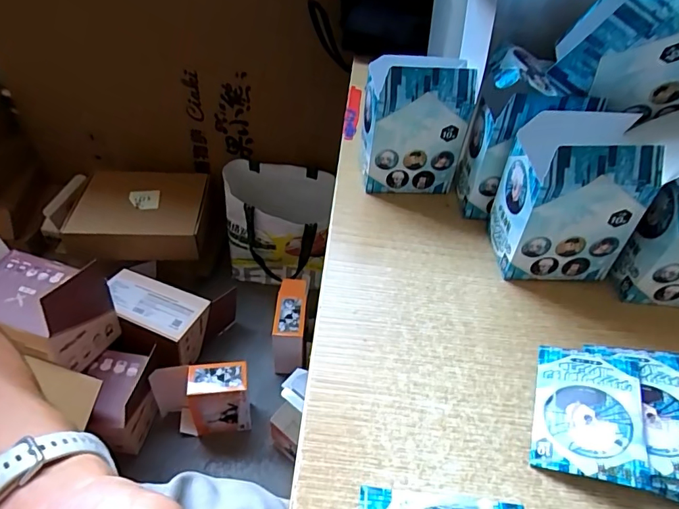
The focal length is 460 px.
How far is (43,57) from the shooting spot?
4.548 feet

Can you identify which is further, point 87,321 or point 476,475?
point 87,321

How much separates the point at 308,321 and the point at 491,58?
944 millimetres

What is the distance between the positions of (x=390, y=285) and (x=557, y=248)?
0.148m

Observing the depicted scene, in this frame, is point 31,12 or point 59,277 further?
point 31,12

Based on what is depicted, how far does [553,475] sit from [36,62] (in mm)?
1691

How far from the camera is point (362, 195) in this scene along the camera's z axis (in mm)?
508

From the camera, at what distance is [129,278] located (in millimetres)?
1173

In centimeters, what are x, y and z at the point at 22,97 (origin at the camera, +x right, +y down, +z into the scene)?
(-100.3, -49.7, 145.5)

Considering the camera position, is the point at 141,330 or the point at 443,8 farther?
the point at 141,330

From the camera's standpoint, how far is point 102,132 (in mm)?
1500

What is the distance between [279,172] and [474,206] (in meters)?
0.899

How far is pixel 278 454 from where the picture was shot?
1.047 m

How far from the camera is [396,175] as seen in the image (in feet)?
1.622

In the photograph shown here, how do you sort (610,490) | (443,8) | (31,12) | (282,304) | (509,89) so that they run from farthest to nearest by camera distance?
(31,12) → (282,304) → (443,8) → (509,89) → (610,490)

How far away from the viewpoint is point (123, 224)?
118.8 cm

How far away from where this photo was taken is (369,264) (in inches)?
17.32

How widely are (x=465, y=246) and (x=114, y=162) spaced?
1443mm

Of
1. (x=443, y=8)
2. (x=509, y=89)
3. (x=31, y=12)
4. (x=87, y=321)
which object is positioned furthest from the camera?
(x=31, y=12)

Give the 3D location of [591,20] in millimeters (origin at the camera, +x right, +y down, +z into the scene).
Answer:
(194, -181, 355)

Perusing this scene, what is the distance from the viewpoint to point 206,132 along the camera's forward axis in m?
1.367

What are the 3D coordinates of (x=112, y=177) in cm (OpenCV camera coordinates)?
(-65.6, -22.2, 133.1)

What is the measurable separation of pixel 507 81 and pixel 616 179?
4.80 inches
